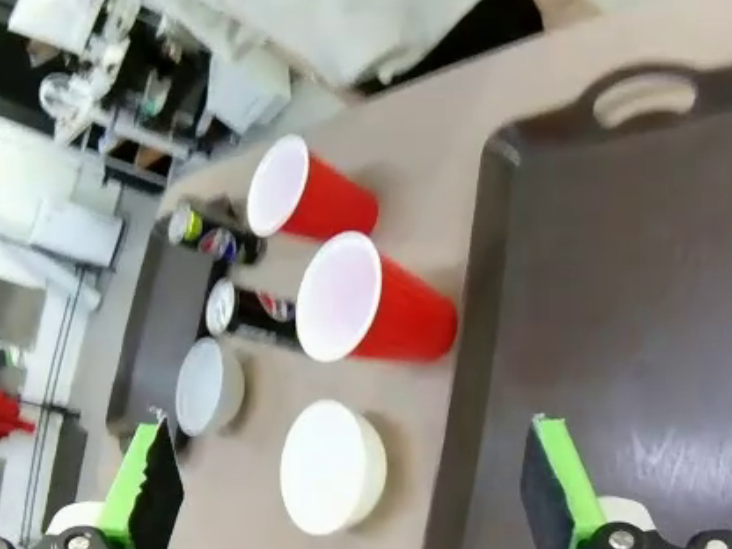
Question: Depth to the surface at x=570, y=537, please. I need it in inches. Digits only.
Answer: 4.0

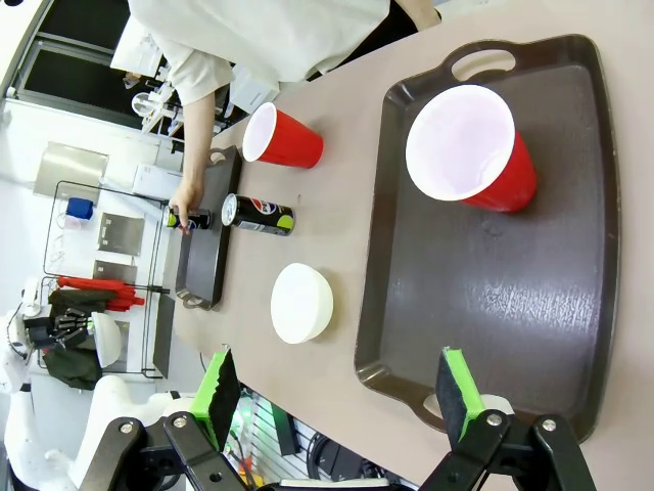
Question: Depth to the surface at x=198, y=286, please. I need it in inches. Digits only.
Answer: 35.1

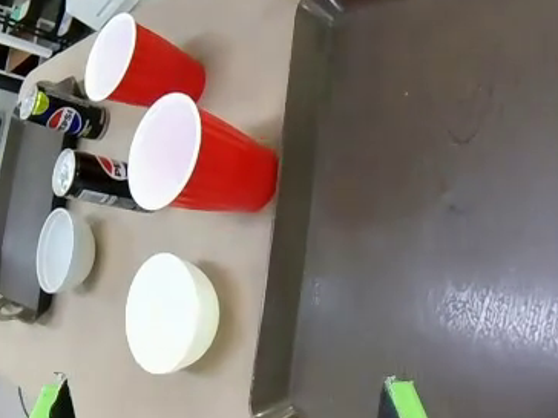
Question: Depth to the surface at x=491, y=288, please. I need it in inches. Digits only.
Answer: 13.4

